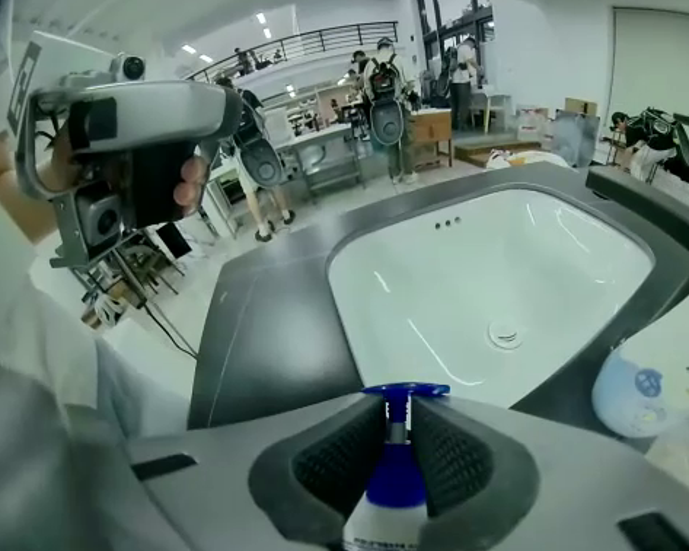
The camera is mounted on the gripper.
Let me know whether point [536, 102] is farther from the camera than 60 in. yes
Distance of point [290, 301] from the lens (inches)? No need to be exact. around 11 in
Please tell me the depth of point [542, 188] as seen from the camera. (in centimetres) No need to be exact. around 31 cm
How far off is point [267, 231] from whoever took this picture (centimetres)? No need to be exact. around 239 cm
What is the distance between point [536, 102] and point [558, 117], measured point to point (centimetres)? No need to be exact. around 68 cm
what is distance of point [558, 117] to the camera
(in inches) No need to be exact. around 76 in
